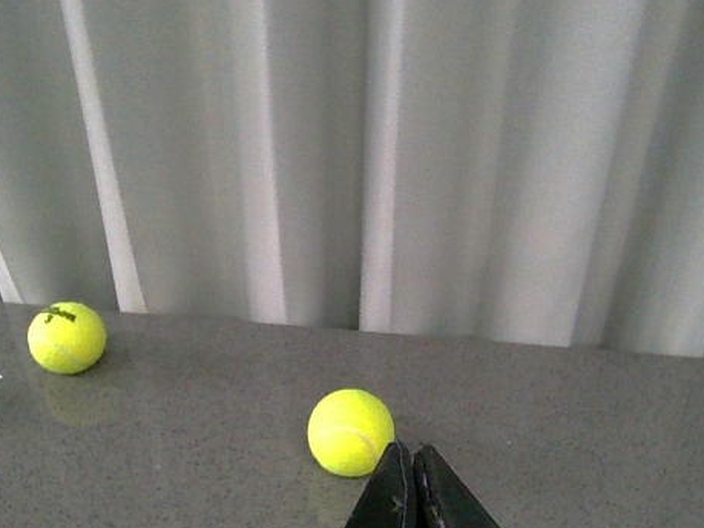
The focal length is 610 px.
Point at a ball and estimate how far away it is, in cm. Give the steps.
Location: (65, 335)
Edge pixels: (67, 303), (67, 373)
Apparent size = 373 - 303 = 70 px
Physical size: about 6.7 cm
Distance = focal length * physical size / apparent size = 610 * 6.7 / 70 = 58.4 cm
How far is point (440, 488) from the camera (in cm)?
8.5
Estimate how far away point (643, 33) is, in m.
0.51
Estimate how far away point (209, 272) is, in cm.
70.8
